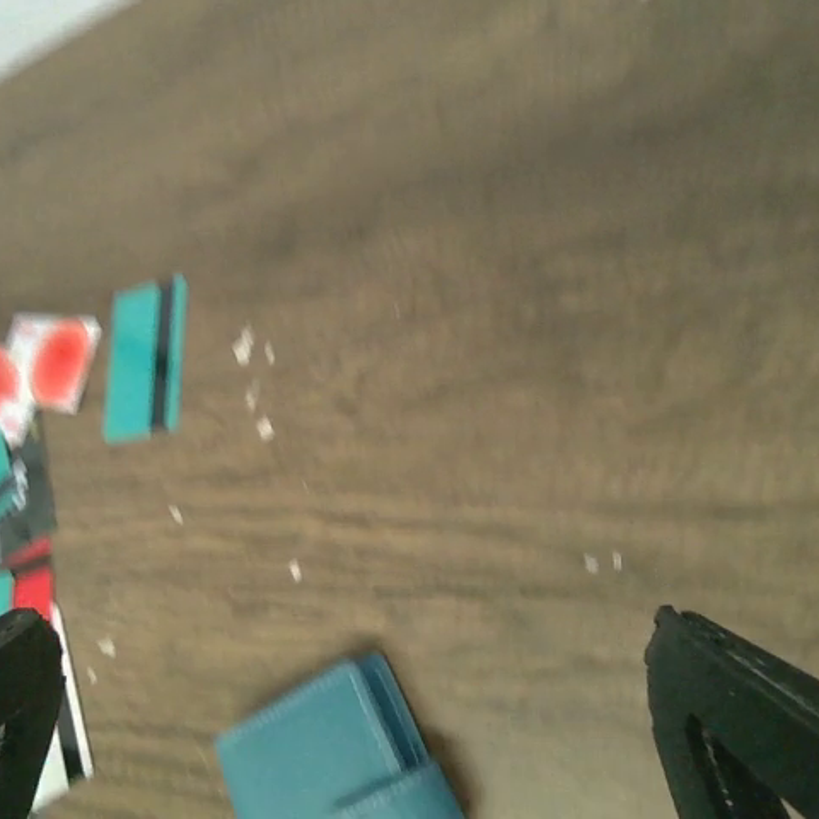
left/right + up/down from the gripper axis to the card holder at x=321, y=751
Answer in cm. 1.0 centimeters left / 13.9 centimeters down
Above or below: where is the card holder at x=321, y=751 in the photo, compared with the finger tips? below
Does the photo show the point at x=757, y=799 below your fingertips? yes
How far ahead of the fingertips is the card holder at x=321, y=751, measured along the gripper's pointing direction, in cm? 9.1 centimeters
